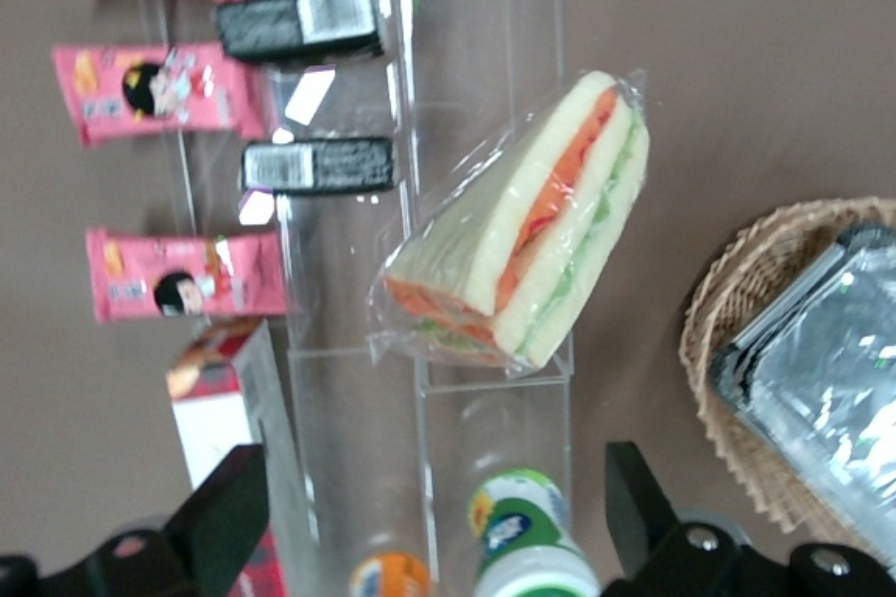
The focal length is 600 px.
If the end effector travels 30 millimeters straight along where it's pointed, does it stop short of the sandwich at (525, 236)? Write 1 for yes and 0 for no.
1

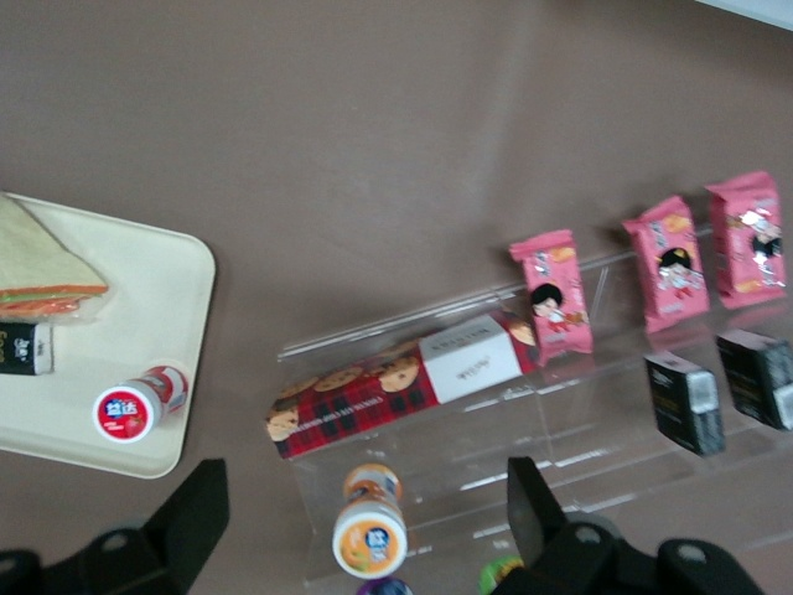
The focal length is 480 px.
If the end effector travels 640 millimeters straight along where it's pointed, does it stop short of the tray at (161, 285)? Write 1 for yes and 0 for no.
0

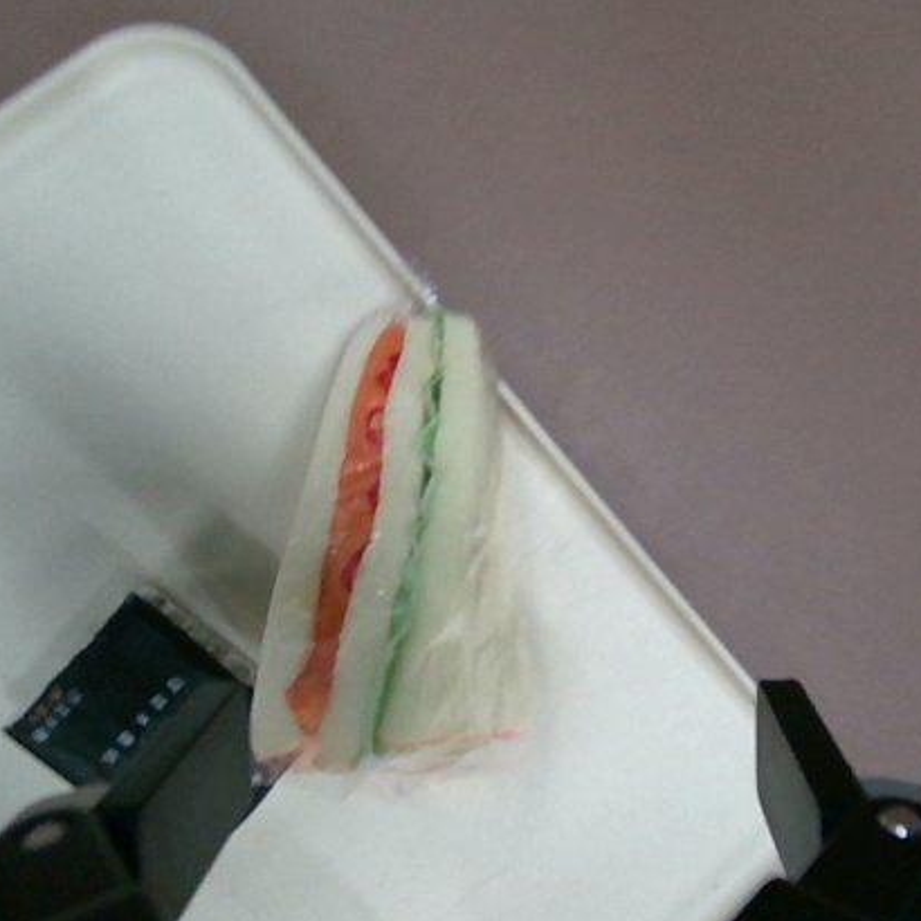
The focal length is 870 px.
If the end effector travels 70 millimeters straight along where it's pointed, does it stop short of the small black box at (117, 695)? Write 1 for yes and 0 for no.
1

